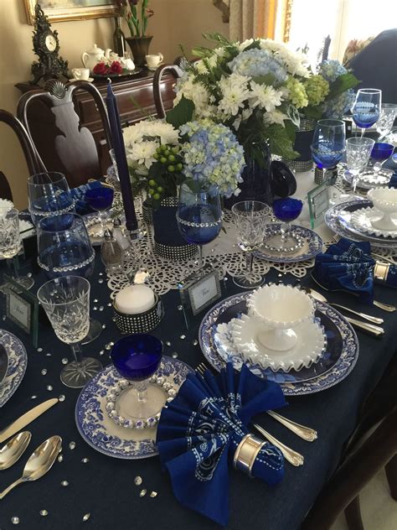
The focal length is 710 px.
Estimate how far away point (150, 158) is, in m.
1.295
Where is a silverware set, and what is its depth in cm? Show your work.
Pixel: (286, 423)
Endpoints: (198, 366), (304, 458)
Size in the image = sqrt((304 - 198)^2 + (458 - 366)^2) = 140 px
Physical size: about 19.6 cm
Distance from the camera = focal length * physical size / size in the image = 710 * 19.6 / 140 = 99.4 cm
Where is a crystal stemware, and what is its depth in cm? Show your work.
Pixel: (67, 253)
Endpoints: (54, 216), (95, 337)
Size in the image = sqrt((95 - 54)^2 + (337 - 216)^2) = 128 px
Physical size: about 22.2 cm
Distance from the camera = focal length * physical size / size in the image = 710 * 22.2 / 128 = 123.1 cm
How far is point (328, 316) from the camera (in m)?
1.169
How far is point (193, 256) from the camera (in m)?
1.395
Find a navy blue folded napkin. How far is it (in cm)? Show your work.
Pixel: (215, 437)
Endpoints: (190, 507), (244, 365)
Size in the image = sqrt((244 - 190)^2 + (507 - 365)^2) = 152 px
Physical size: about 20.5 cm
Distance from the camera = focal length * physical size / size in the image = 710 * 20.5 / 152 = 95.8 cm
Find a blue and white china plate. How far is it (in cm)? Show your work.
Pixel: (291, 380)
Endpoints: (198, 331), (356, 361)
Size in the image = sqrt((356 - 198)^2 + (361 - 331)^2) = 161 px
Physical size: about 25.1 cm
Distance from the camera = focal length * physical size / size in the image = 710 * 25.1 / 161 = 110.7 cm
